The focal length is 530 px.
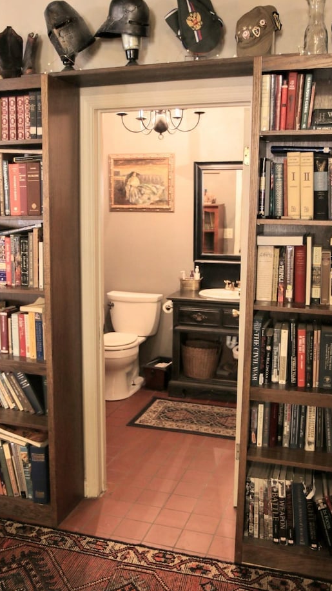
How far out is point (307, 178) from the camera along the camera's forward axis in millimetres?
2123

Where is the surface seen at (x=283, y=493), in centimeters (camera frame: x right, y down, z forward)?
(51, 86, 233)

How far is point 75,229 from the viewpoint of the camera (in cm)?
261

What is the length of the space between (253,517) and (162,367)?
219 cm

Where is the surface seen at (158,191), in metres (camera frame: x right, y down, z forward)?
(-0.06, -0.92, 4.61)

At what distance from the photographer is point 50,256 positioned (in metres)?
2.37

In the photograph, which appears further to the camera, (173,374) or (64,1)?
(173,374)

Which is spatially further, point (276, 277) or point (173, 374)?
point (173, 374)

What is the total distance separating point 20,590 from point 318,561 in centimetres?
125

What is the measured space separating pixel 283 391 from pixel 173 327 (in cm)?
214

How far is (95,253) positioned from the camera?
2675mm

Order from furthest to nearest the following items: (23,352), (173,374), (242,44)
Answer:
(173,374) → (23,352) → (242,44)

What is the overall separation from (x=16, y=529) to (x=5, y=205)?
5.18ft

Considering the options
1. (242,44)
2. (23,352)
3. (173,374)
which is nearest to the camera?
(242,44)

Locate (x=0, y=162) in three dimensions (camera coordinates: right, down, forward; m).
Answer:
(-0.79, -0.64, 2.50)

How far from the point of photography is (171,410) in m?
4.10

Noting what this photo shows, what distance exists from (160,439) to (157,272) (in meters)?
1.64

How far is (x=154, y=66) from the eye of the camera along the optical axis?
2.20 meters

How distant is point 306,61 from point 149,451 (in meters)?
2.46

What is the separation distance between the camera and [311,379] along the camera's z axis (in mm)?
2257

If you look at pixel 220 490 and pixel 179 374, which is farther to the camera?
pixel 179 374

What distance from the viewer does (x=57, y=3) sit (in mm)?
2327

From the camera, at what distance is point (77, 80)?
2465mm
